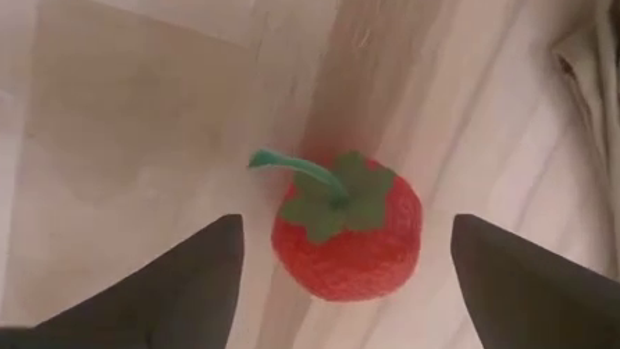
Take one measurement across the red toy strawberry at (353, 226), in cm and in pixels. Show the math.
True span ≈ 3.7 cm
Edge pixels: (274, 225), (420, 227)
Span in the image = √((420 - 274)² + (227 - 225)²) = 146 px
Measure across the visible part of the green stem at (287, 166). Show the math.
True span ≈ 2.4 cm
Edge pixels: (253, 154), (344, 188)
Span in the image = √((344 - 253)² + (188 - 154)²) = 97 px
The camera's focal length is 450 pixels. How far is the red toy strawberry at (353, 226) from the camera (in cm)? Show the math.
Distance from the camera = focal length × true span / span in the image = 450 × 3.7 / 146 = 11.4 cm
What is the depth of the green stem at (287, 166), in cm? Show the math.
Distance from the camera = focal length × true span / span in the image = 450 × 2.4 / 97 = 11.1 cm
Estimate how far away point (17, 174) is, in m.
0.116
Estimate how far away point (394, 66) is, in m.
0.125
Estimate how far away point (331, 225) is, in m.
0.106
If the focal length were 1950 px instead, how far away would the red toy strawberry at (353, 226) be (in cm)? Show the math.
Distance from the camera = focal length × true span / span in the image = 1950 × 3.7 / 146 = 49.4 cm
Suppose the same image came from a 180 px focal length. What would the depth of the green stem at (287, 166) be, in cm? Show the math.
Distance from the camera = focal length × true span / span in the image = 180 × 2.4 / 97 = 4.5 cm
